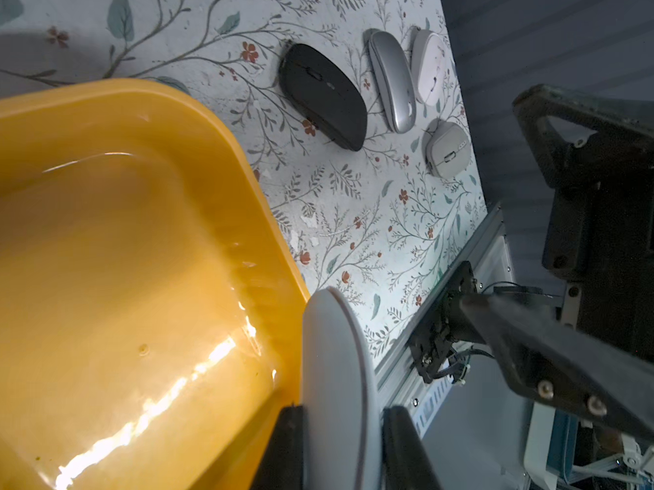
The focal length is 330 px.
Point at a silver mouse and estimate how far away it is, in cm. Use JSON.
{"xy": [388, 59], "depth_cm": 37.7}
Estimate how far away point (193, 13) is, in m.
0.232
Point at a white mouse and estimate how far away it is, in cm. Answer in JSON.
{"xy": [427, 68], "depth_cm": 43.2}
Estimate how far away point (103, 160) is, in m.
0.185
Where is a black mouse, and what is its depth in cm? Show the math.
Location: (319, 88)
Edges: (284, 56), (365, 133)
Apparent size = √((365 − 284)² + (133 − 56)²) = 112 px
Physical size ≈ 10.5 cm
Depth = focal length × physical size / apparent size = 330 × 10.5 / 112 = 30.9 cm
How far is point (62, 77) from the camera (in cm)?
17.9
